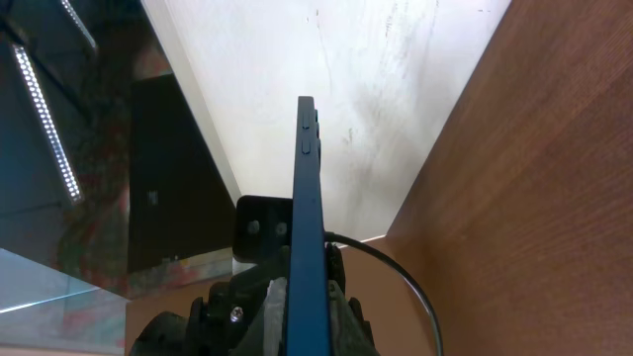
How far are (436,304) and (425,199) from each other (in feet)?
0.819

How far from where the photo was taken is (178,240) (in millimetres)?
811

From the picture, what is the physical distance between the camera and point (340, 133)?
19.57 inches

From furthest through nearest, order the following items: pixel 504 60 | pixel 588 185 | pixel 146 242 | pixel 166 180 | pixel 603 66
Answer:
pixel 146 242 → pixel 166 180 → pixel 504 60 → pixel 588 185 → pixel 603 66

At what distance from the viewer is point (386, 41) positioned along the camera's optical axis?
372 mm

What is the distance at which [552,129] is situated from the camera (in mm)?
348

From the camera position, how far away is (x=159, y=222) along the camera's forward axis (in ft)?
2.557

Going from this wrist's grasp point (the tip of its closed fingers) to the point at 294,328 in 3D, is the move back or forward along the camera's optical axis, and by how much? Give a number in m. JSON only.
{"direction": "back", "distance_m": 0.028}

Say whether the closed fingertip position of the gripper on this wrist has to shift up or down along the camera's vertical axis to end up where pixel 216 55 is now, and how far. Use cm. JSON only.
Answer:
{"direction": "up", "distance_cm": 16.0}

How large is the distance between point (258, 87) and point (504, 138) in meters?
0.324

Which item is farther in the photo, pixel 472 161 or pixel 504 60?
pixel 472 161

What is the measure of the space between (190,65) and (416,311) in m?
0.783

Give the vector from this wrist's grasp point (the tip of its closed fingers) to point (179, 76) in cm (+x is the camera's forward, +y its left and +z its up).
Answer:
(24.5, 14.2, 14.1)

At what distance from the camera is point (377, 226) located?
0.906 metres

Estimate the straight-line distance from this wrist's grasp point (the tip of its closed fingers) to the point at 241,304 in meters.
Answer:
0.077

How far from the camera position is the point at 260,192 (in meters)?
0.581

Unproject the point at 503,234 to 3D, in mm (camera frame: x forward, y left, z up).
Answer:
(459, -274, -84)

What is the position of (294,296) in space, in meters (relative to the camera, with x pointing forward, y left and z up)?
(0.073, 0.004, -0.027)

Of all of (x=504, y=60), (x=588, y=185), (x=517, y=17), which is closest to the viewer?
(x=588, y=185)

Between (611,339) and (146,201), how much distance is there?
0.820 metres

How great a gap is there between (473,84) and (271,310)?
485 millimetres

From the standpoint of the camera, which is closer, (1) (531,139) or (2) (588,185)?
(2) (588,185)

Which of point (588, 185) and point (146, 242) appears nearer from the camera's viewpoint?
point (588, 185)

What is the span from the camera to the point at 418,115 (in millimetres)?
511

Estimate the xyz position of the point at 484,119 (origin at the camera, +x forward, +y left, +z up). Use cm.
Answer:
(45.1, -24.1, 8.1)

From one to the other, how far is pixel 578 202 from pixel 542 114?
0.333 feet

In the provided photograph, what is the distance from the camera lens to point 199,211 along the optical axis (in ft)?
2.560
